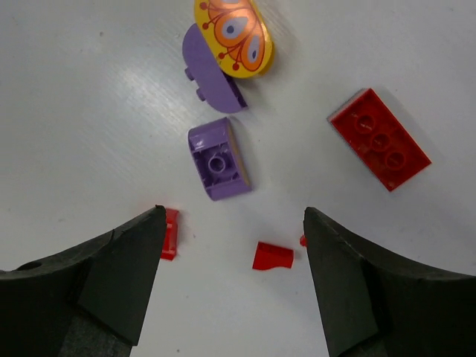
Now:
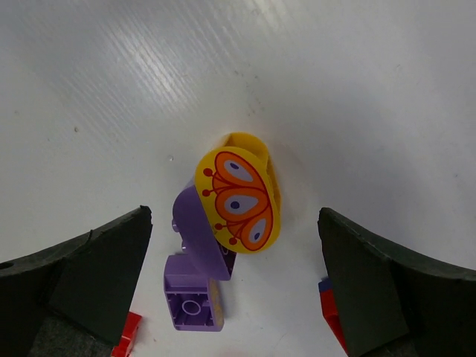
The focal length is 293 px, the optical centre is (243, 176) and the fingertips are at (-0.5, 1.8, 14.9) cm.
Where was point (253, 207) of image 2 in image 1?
[245, 27]
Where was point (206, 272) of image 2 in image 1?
[220, 109]
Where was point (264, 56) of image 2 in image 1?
out of view
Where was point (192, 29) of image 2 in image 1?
out of view
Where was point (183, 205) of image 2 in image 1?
[189, 45]
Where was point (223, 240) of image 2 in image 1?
[227, 68]
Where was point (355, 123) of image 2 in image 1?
out of view
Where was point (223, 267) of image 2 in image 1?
[233, 98]
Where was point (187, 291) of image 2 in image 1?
[210, 146]
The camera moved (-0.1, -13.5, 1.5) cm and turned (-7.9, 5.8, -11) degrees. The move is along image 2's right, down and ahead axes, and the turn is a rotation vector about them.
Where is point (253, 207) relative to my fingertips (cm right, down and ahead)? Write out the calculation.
In image 1: (245, 27)
Lens distortion: small
With the camera's turn undone = (245, 27) rotated by (7.9, -5.8, 11) degrees = (249, -27)
Parallax in y = -27 − 207 = -234 px
Pixels from centre = -27 − 176 = -203 px
Depth = (focal length × move down − pixels from centre × move ahead) / parallax = (293 × (-13.5) − (-203) × 1.5) / (-234) = (-3955.5 − (-304.5)) / (-234) = -3651 / (-234) = 15.6 cm
Right of the camera = (x − centre x) × depth / focal length = (253 − 243) × 15.6 / 293 = 0.5 cm
Down from the camera = (y − centre y) × depth / focal length = (207 − 176) × 15.6 / 293 = 1.7 cm
Offset = (right, down, depth) − fingertips = (0.5, 1.7, 15.6) − (-0.5, 1.8, 14.9) = (1.0, -0.1, 0.7) cm
Between the fingers? maybe
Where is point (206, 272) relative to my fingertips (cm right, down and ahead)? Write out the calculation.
In image 1: (220, 109)
Lens distortion: small
With the camera's turn undone = (220, 109) rotated by (7.9, -5.8, 11) degrees = (206, 58)
Parallax in y = 58 − 272 = -214 px
Pixels from centre = 58 − 176 = -118 px
Depth = (focal length × move down − pixels from centre × move ahead) / parallax = (293 × (-13.5) − (-118) × 1.5) / (-214) = (-3955.5 − (-177)) / (-214) = -3778.5 / (-214) = 17.7 cm
Right of the camera = (x − centre x) × depth / focal length = (206 − 243) × 17.7 / 293 = -2.2 cm
Down from the camera = (y − centre y) × depth / focal length = (272 − 176) × 17.7 / 293 = 5.8 cm
Offset = (right, down, depth) − fingertips = (-2.2, 5.8, 17.7) − (-0.5, 1.8, 14.9) = (-1.7, 4.0, 2.8) cm
Between the fingers? no
